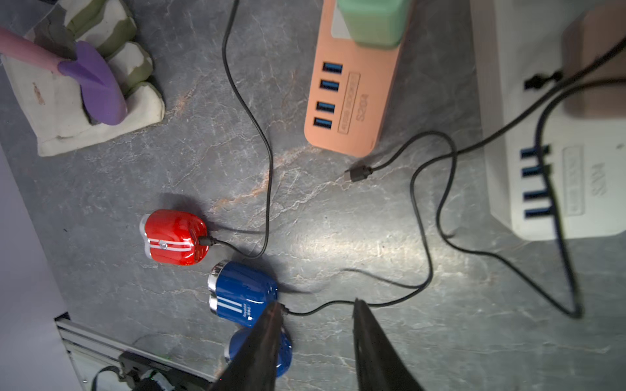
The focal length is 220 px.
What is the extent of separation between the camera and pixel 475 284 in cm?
16.6

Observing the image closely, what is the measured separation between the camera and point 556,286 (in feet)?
0.490

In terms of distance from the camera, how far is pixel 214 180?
0.226 meters

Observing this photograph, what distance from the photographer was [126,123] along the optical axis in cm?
23.4

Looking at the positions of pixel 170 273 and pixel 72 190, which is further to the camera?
pixel 72 190

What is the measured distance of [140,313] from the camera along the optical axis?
0.336 meters

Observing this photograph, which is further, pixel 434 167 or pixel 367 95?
pixel 434 167

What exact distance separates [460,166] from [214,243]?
22.7 cm

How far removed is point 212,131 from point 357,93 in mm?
148

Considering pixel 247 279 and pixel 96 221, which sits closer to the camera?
pixel 247 279

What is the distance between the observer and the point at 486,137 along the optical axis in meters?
0.139

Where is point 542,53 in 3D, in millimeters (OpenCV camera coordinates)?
(107, -60, 102)

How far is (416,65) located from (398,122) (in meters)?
0.034

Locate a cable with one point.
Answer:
(431, 271)

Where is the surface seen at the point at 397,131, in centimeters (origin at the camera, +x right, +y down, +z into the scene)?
(5.9, -3.9, 15.7)

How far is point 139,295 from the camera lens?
0.325 metres

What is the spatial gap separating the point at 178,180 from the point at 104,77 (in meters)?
0.114

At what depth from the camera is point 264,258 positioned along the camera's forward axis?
0.748 feet
